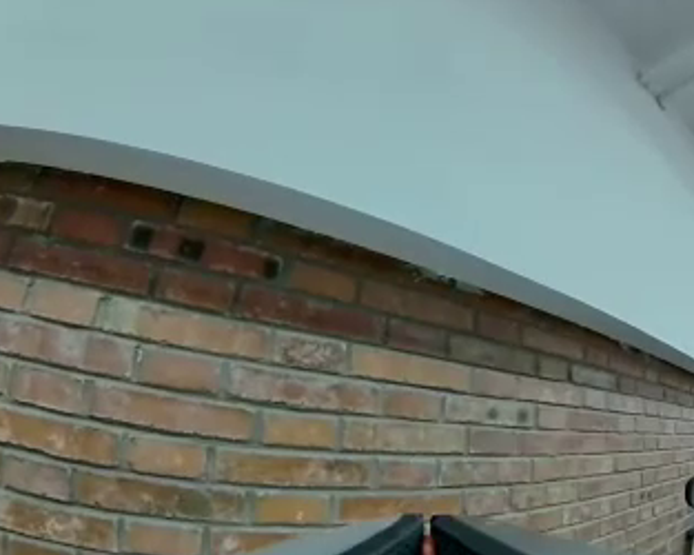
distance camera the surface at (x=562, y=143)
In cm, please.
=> The depth is 68.3 cm.
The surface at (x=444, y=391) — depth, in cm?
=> About 55.2 cm.
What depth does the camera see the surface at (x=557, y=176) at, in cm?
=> 63.1 cm.
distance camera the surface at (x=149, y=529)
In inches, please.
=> 14.0 in or so.
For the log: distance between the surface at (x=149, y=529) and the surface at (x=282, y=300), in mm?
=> It's about 381 mm.
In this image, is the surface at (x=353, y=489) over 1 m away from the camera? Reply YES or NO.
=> NO.
